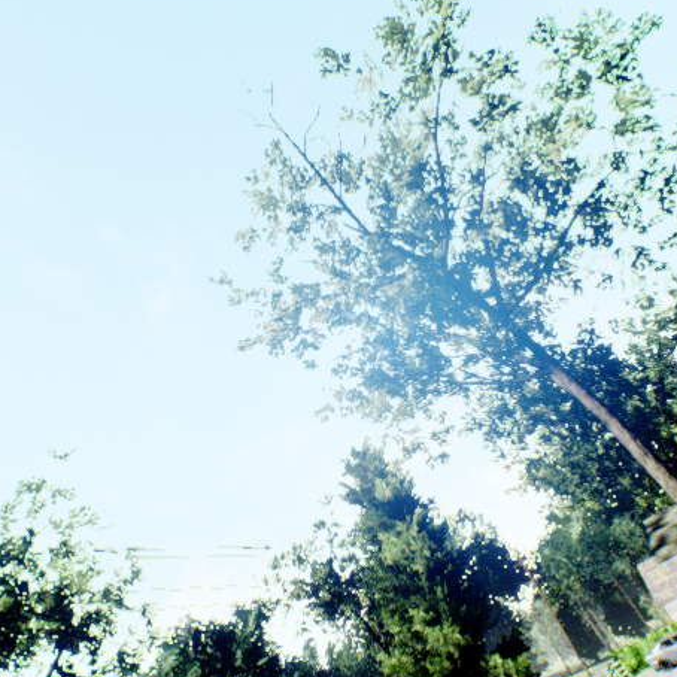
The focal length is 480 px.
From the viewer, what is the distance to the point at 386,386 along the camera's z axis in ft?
78.8

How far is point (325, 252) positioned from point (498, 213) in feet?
20.1

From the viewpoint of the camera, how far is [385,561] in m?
23.4

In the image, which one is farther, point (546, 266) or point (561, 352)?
point (561, 352)

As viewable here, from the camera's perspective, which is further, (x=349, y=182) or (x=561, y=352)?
(x=349, y=182)

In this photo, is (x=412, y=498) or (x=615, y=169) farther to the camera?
(x=412, y=498)

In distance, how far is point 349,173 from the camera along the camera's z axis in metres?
18.4

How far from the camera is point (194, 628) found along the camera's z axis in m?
61.0

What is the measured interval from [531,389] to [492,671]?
13.6 metres

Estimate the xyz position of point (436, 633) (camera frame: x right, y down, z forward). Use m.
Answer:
(4.38, 13.20, 20.82)

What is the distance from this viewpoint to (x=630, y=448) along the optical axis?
15757 millimetres

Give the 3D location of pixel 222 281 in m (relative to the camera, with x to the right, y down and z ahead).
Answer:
(-5.48, -2.69, 22.74)

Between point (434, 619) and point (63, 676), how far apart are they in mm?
22159

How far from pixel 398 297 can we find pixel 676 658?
3170 cm

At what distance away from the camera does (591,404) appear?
16.6 m

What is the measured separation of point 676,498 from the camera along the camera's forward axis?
48.0ft

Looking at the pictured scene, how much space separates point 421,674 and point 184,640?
53169mm

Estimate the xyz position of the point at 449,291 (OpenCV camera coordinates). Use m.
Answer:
(4.64, -1.92, 20.06)

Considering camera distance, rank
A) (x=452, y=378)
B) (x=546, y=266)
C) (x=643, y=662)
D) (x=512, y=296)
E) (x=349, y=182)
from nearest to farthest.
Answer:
(x=546, y=266), (x=349, y=182), (x=512, y=296), (x=452, y=378), (x=643, y=662)

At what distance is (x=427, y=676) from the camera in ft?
65.5

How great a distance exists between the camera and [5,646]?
886 inches

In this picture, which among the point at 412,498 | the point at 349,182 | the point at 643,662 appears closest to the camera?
the point at 349,182

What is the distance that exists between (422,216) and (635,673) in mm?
44038
